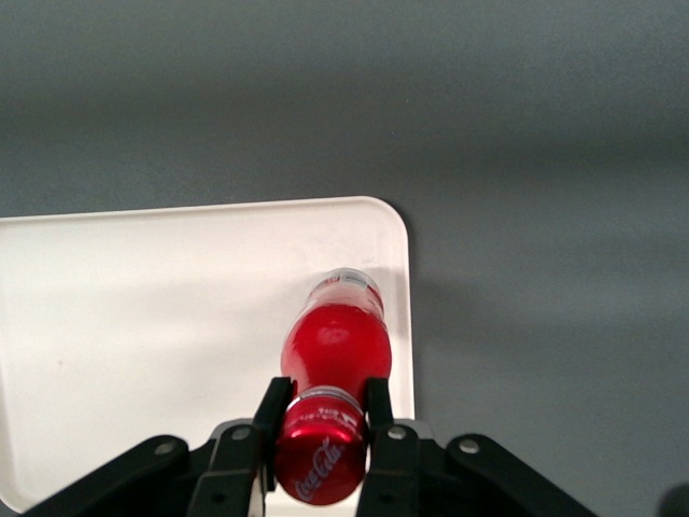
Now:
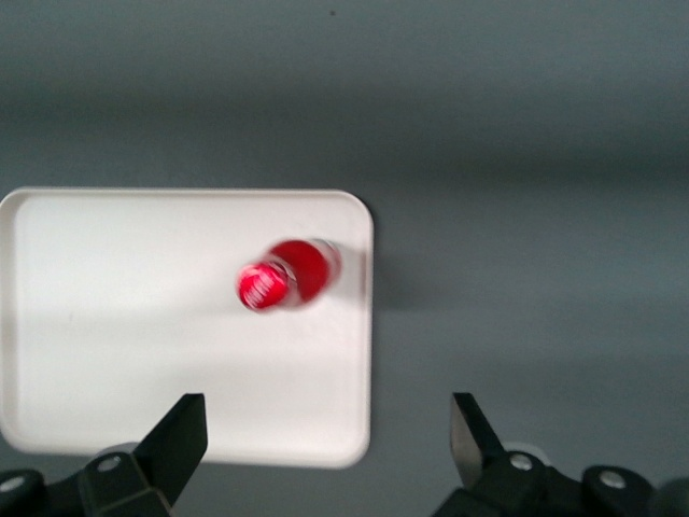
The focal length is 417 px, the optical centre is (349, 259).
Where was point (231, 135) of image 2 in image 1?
[226, 135]
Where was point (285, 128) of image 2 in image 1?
[291, 122]
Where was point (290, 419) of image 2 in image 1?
hidden
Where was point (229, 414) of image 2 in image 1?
hidden
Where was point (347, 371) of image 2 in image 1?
hidden
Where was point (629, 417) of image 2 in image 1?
out of view
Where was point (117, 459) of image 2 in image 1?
on the gripper
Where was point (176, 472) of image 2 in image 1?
on the gripper
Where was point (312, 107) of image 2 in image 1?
[323, 92]
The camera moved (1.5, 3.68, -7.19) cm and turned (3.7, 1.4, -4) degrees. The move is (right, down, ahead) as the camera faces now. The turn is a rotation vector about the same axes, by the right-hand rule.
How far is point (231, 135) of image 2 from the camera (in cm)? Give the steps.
Match in image 1: (226, 135)
Lens distortion: small
Without the rotation = (226, 135) rotated by (-3.7, -1.4, 4) degrees = (225, 155)
Disparity in y = 155 - 135 = 20 px
Pixels from centre = 155 - 259 = -104 px
Depth = (focal length * move down - pixels from centre * move ahead) / disparity = (417 * 3.68 - (-104) * (-7.19)) / 20 = (1534.56 - 747.76) / 20 = 786.8 / 20 = 39.3 cm
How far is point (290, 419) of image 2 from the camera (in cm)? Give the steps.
Match in image 1: hidden, so can't triangulate
Estimated depth ≈ 40.9 cm
